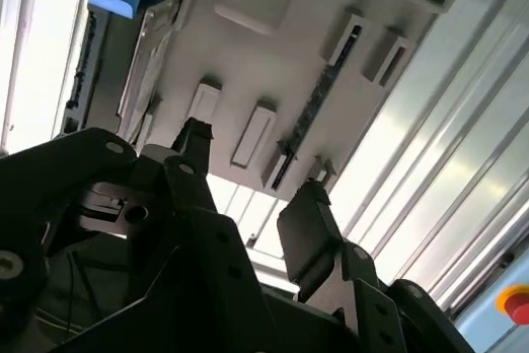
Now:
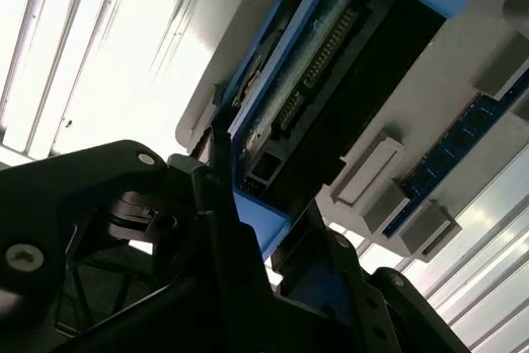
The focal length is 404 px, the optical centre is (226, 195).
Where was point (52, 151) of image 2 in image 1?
[1, 151]
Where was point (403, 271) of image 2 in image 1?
hidden
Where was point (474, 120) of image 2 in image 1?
[323, 83]
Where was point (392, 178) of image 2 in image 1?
[277, 141]
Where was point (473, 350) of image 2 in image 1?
hidden
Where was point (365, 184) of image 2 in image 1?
[252, 148]
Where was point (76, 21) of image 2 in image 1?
[0, 45]
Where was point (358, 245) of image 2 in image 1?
[267, 204]
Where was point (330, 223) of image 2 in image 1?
[239, 187]
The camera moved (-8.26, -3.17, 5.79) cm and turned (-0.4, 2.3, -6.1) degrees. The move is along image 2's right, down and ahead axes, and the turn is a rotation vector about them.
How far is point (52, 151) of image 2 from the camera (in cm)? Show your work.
Match in image 1: (1, 151)
Lens distortion: small
Without the rotation = (1, 151) rotated by (0.4, -2.3, 6.1) degrees = (-15, 122)
Shift in x = -15 − 52 = -67 px
Pixels from centre = -15 − 226 = -241 px
Depth = (focal length × move right − pixels from centre × move ahead) / shift = (404 × (-8.26) − (-241) × 5.79) / (-67) = (-3337.04 − (-1395.39)) / (-67) = -1941.65 / (-67) = 29.0 cm
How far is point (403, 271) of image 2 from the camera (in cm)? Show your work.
Match in image 1: hidden, so can't triangulate
Depth ≈ 33.1 cm
